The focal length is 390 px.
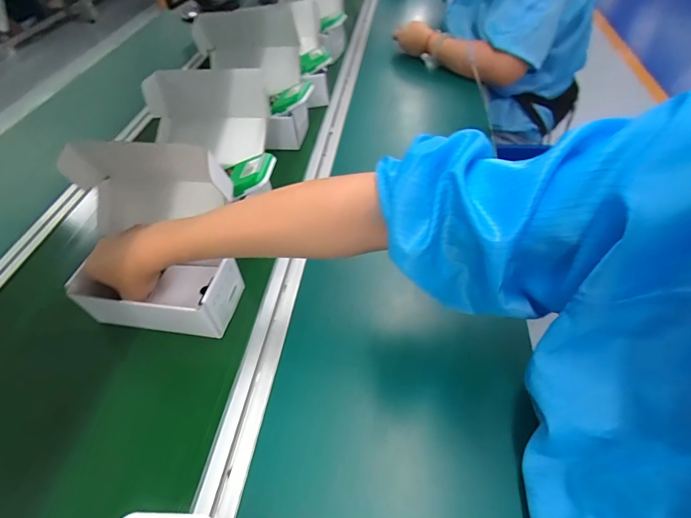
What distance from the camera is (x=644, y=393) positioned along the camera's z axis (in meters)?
0.27

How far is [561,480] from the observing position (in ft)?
1.04

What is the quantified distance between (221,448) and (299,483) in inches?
4.09

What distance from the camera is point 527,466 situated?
34.4 centimetres

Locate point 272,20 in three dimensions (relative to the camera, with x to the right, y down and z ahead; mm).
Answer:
(-136, -445, 735)

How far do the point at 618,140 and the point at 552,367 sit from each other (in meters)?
0.17

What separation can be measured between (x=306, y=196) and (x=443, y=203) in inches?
5.29

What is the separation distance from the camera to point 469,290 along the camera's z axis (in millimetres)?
369

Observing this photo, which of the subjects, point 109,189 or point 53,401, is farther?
point 53,401

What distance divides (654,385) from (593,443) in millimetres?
67

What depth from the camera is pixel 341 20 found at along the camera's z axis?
40.75 inches

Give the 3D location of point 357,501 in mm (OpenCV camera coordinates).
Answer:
(13, 279, 454)

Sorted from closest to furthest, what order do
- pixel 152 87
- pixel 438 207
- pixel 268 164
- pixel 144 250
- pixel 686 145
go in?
1. pixel 686 145
2. pixel 438 207
3. pixel 144 250
4. pixel 268 164
5. pixel 152 87

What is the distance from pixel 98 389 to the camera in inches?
23.82

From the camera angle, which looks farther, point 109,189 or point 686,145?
point 109,189

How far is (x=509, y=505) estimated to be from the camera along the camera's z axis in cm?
45.1

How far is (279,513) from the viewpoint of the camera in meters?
0.43

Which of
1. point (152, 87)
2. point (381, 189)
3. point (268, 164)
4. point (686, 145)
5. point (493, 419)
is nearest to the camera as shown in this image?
point (686, 145)

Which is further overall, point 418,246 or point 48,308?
point 48,308

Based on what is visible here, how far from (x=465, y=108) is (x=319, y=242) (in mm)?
844

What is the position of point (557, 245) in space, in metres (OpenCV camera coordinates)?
(0.154, -0.010, 0.286)

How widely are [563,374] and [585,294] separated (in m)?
0.07

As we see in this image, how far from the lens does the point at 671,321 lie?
0.24 metres
